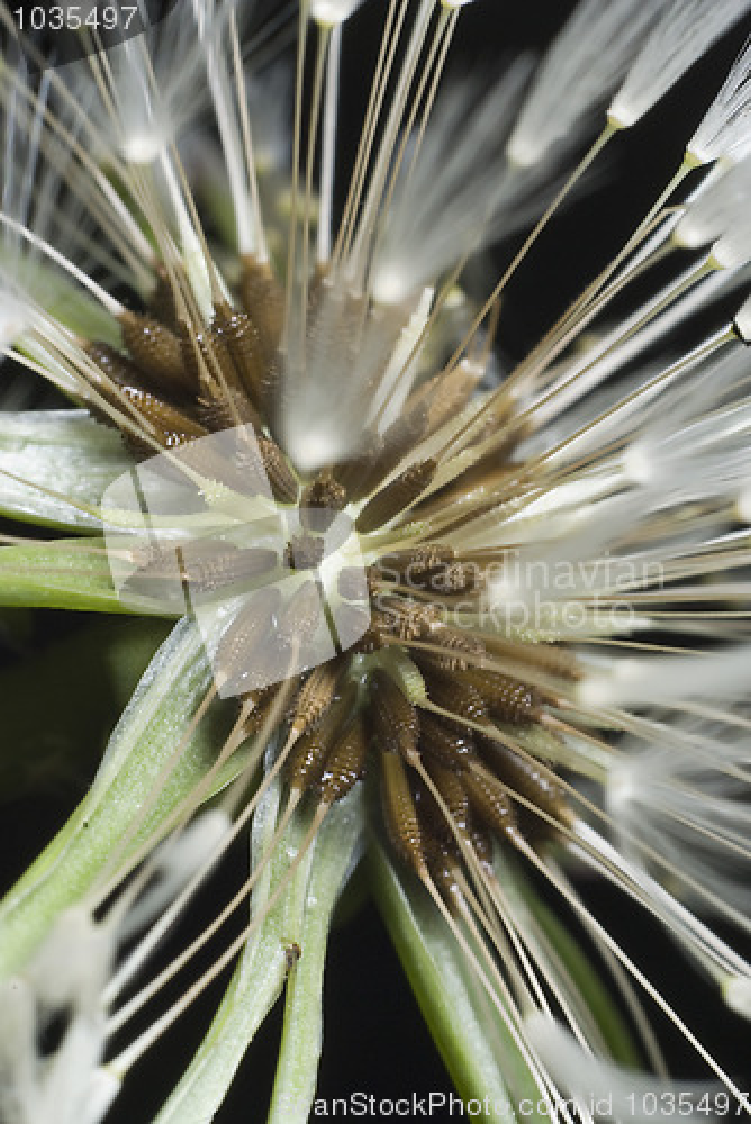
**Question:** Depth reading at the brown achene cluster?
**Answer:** 2.1 inches

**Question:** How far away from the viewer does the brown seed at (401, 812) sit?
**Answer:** 2.1 inches

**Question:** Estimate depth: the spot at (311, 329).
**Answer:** 2.1 inches

